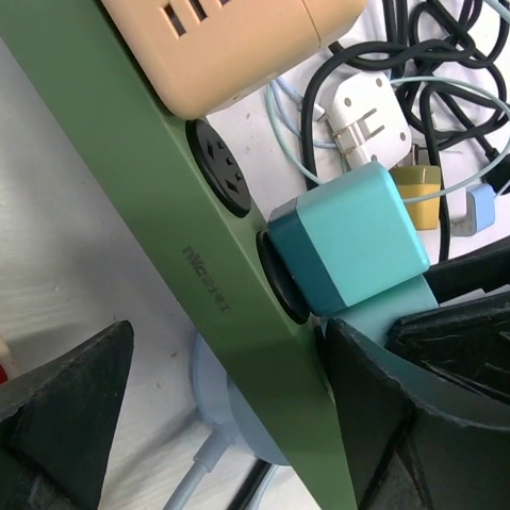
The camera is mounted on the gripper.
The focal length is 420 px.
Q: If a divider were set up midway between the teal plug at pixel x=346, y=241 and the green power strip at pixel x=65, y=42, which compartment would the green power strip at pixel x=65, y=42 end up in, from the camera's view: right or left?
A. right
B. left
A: B. left
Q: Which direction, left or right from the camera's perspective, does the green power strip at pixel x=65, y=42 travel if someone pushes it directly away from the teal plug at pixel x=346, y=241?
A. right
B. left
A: B. left
